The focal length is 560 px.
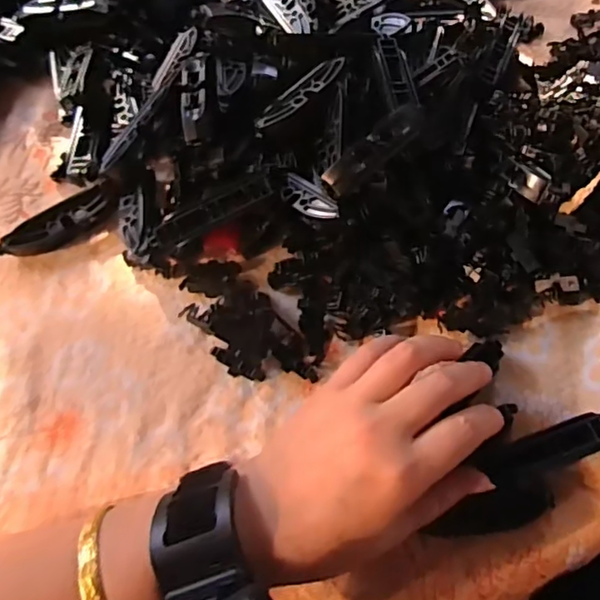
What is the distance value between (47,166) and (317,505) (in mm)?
304

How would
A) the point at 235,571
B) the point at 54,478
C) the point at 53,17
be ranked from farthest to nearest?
the point at 53,17
the point at 54,478
the point at 235,571

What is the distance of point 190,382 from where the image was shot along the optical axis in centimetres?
34.4

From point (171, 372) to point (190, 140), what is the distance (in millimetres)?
138

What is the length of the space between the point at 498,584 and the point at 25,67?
462mm

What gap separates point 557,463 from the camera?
0.286 metres

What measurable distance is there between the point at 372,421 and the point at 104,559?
0.123 m

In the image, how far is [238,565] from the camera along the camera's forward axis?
0.249 metres

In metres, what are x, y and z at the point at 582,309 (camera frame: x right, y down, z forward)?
(0.176, 0.006, 0.326)

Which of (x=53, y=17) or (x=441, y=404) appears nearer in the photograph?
(x=441, y=404)

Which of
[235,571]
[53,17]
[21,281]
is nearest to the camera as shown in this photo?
[235,571]

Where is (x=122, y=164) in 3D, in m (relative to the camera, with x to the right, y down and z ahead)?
(-0.111, -0.090, 0.375)

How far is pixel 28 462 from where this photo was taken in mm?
339

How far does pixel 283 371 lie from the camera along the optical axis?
0.339m

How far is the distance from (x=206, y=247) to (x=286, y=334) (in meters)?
0.079

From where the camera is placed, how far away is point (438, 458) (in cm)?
24.3

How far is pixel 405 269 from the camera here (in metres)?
0.317

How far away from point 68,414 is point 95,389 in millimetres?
18

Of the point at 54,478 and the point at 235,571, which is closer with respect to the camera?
the point at 235,571

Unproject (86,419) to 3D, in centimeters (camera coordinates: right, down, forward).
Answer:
(-11.2, 6.2, 34.2)

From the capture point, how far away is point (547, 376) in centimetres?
31.5

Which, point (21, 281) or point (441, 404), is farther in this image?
point (21, 281)

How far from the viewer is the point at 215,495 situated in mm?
258
